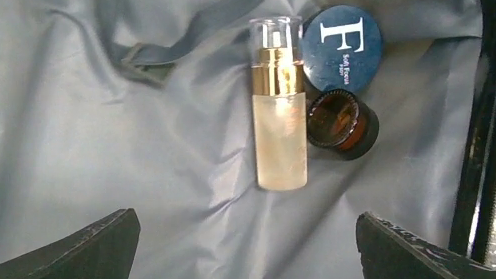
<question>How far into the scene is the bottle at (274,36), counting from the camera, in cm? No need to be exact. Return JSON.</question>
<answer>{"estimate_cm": 26}</answer>
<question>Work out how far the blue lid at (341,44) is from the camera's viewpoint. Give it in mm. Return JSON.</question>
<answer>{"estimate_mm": 280}</answer>
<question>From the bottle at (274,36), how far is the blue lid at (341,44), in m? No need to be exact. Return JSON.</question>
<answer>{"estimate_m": 0.05}</answer>
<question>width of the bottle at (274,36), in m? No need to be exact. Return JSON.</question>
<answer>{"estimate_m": 0.04}</answer>
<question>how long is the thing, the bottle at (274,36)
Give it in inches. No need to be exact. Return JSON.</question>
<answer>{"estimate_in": 5}</answer>
